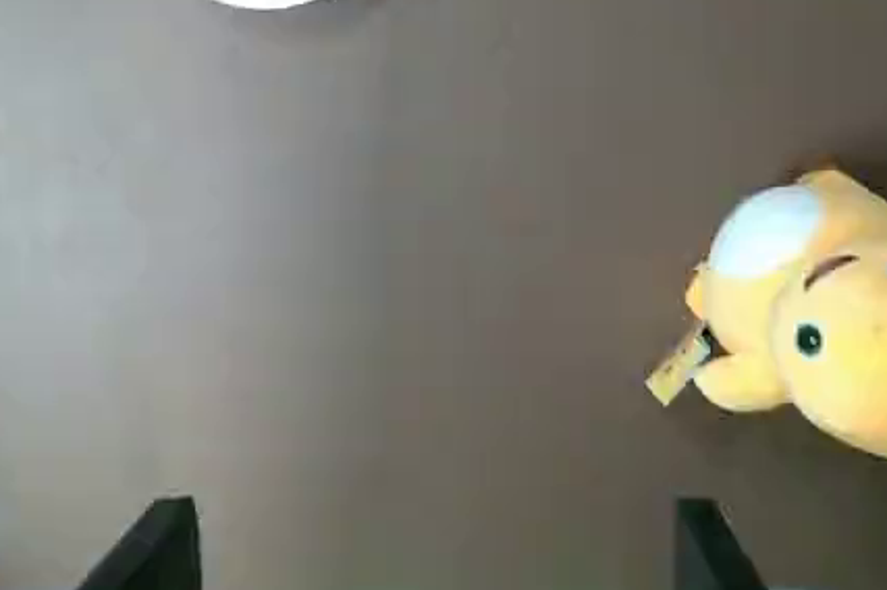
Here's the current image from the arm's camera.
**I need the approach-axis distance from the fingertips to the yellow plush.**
9.7 inches

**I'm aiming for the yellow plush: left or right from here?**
Right

